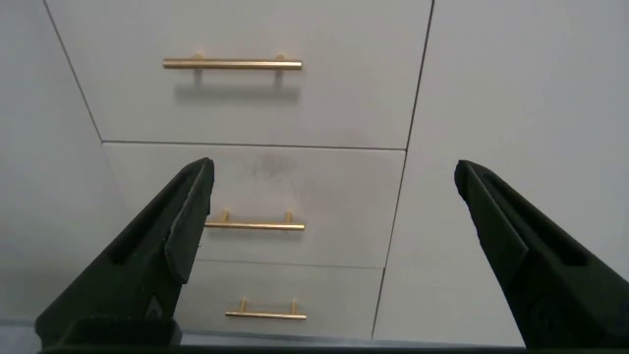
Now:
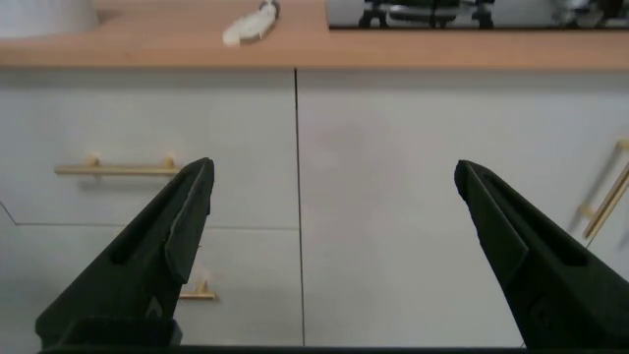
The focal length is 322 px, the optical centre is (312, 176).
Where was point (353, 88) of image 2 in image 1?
out of view
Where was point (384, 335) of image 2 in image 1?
[455, 295]
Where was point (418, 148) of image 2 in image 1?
[540, 63]
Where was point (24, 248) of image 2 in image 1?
[103, 175]
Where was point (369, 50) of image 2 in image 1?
out of view
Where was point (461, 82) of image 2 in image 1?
out of view
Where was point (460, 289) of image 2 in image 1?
hidden
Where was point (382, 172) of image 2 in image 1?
[497, 91]
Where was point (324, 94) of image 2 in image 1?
out of view
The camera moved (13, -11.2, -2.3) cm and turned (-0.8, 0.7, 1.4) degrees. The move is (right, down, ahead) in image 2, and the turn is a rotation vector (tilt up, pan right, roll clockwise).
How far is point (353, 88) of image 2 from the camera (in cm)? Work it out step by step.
In image 1: out of view, so can't triangulate
Estimated depth ≈ 35.3 cm
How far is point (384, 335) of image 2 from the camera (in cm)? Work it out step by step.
In image 1: (455, 295)
Lens distortion: small
Without the rotation = (455, 295) rotated by (0.8, -0.7, -1.4) degrees = (452, 286)
Disparity in x = 452 - 384 = 68 px
Pixels from centre = 452 - 312 = 140 px
Depth = (focal length * move right - pixels from centre * move ahead) / disparity = (322 * 13 - 140 * (-2.3)) / 68 = (4186 - (-322)) / 68 = 4508 / 68 = 66.3 cm
